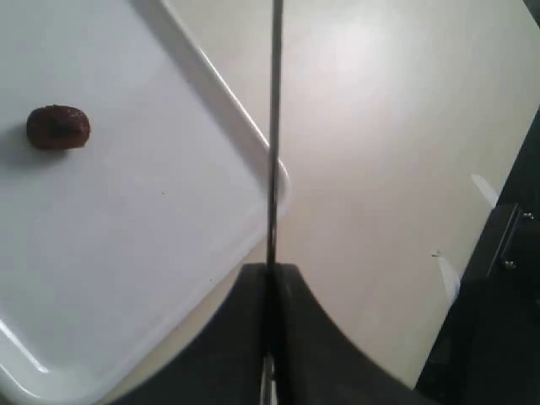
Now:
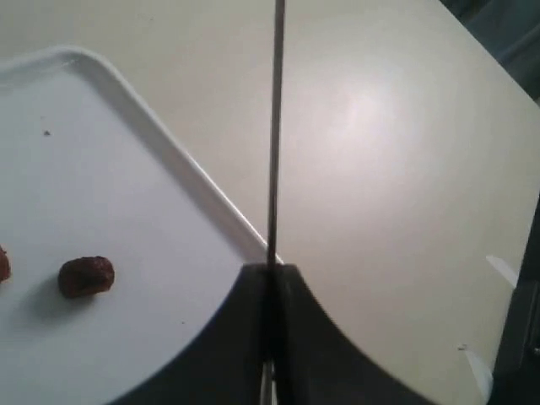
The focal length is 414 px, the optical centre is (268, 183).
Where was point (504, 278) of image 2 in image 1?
[484, 196]
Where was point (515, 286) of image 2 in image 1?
[494, 205]
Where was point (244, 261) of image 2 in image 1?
[230, 142]
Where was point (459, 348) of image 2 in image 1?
[433, 254]
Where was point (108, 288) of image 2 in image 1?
[82, 145]
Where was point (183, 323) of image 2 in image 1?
[163, 193]
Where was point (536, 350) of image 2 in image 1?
[506, 263]
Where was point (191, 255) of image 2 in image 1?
[175, 126]
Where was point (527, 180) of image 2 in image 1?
[522, 107]
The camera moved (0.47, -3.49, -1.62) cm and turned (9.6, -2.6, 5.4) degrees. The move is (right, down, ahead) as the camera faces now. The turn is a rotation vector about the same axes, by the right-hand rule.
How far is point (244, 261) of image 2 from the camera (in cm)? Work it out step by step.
In image 1: (230, 142)
Lens distortion: small
Without the rotation = (230, 142) rotated by (-9.6, 2.6, -5.4) degrees = (249, 214)
Parallax in y = 214 − 261 = -47 px
Pixels from centre = 214 − 183 = 31 px
Depth = (focal length × move down − pixels from centre × move ahead) ÷ parallax = (414 × (-3.49) − 31 × (-1.62)) ÷ (-47) = (-1444.86 − (-50.22)) ÷ (-47) = -1394.64 ÷ (-47) = 29.7 cm
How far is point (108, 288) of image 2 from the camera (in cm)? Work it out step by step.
In image 1: (82, 145)
Lens distortion: small
Without the rotation = (82, 145) rotated by (-9.6, 2.6, -5.4) degrees = (104, 231)
Parallax in y = 231 − 288 = -57 px
Pixels from centre = 231 − 183 = 48 px
Depth = (focal length × move down − pixels from centre × move ahead) ÷ parallax = (414 × (-3.49) − 48 × (-1.62)) ÷ (-57) = (-1444.86 − (-77.76)) ÷ (-57) = -1367.1 ÷ (-57) = 24.0 cm
